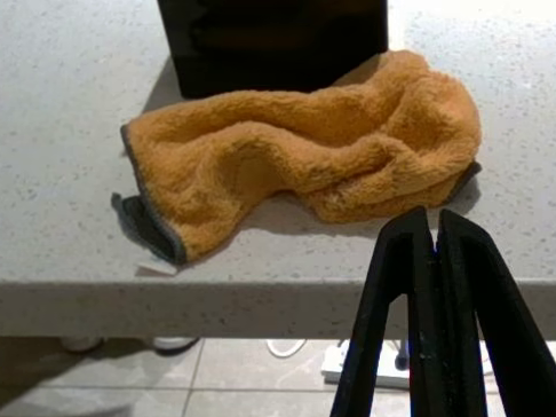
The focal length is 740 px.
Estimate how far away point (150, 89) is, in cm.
46.2
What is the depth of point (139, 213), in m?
0.352
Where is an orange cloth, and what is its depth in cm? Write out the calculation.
Pixel: (365, 143)
Edges: (116, 201), (477, 113)
Size in pixels = sqrt((477 - 116)^2 + (201 - 113)^2) = 372 px
Physical size: about 18.2 cm
Distance from the camera = focal length * physical size / size in pixels = 740 * 18.2 / 372 = 36.2 cm
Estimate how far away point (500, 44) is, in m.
0.498
